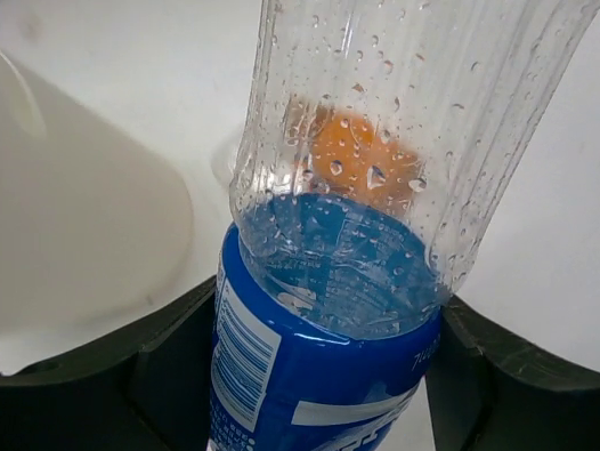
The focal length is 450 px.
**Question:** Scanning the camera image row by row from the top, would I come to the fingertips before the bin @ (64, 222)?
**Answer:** no

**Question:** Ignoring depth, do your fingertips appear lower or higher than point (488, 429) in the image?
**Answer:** higher

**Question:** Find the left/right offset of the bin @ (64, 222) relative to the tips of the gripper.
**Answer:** 139 millimeters to the left

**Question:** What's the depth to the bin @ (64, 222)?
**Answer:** 232 millimeters

